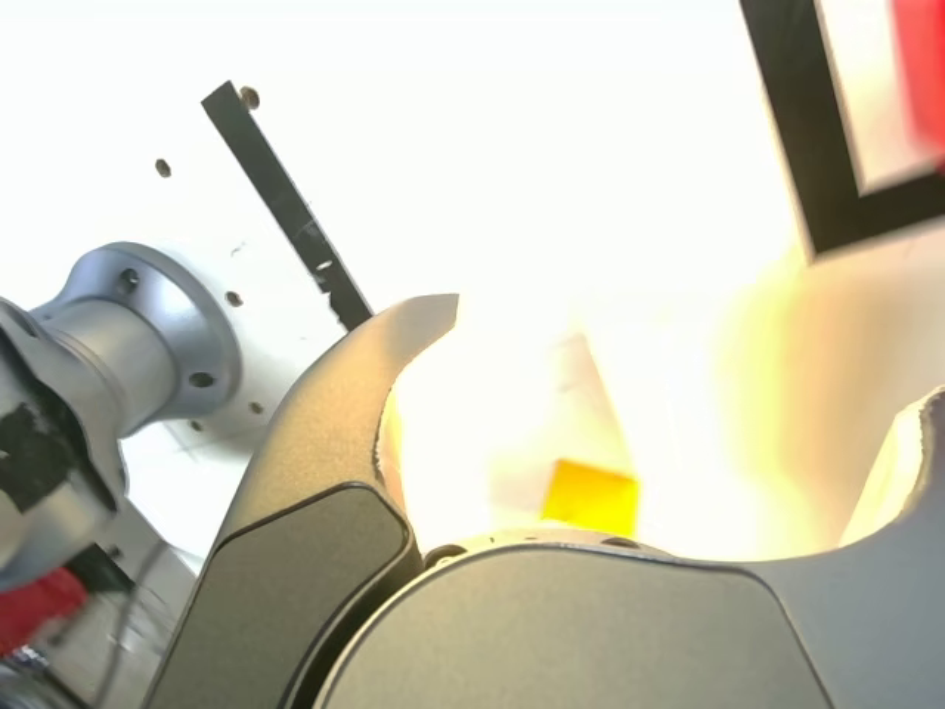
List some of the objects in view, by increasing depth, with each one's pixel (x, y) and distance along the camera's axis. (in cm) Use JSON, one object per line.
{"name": "yellow block", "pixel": [581, 495], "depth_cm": 25.6}
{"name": "red object", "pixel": [24, 610], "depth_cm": 131.8}

